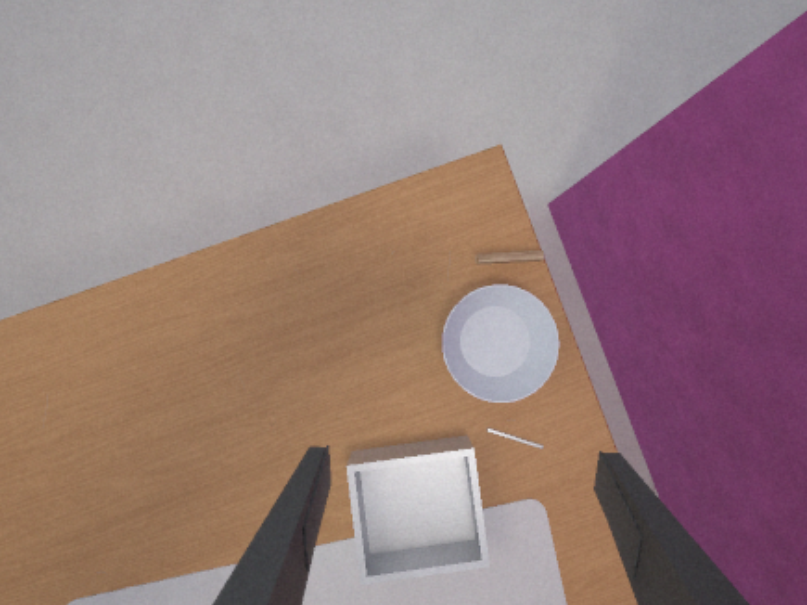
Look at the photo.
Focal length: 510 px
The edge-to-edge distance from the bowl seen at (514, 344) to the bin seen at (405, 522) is 0.03 m.
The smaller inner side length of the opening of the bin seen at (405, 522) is 0.08 m.
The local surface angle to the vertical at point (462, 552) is 1 deg.
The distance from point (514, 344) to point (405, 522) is 0.17 m.
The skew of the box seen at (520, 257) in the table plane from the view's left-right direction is 3 deg.
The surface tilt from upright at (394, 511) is 90 deg.
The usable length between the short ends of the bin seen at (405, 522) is 0.09 m.
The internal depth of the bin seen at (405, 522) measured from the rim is 0.03 m.
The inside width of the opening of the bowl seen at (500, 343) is 0.09 m.
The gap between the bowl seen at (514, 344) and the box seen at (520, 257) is 0.02 m.
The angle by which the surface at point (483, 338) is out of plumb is 90 deg.
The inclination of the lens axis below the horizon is 89 deg.
